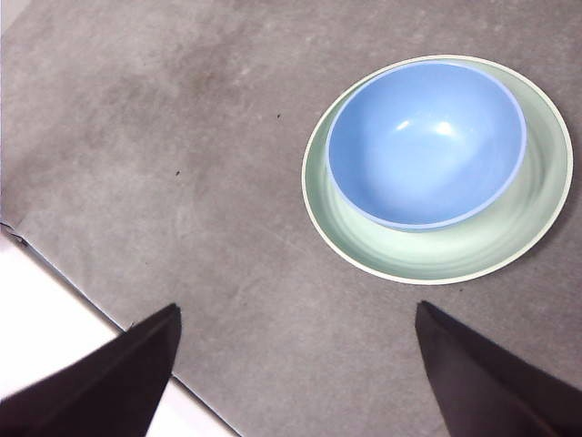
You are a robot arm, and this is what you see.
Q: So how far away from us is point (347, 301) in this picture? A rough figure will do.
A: 0.33 m.
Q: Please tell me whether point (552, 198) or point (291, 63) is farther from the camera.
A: Point (291, 63).
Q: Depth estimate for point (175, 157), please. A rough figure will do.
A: 0.45 m.
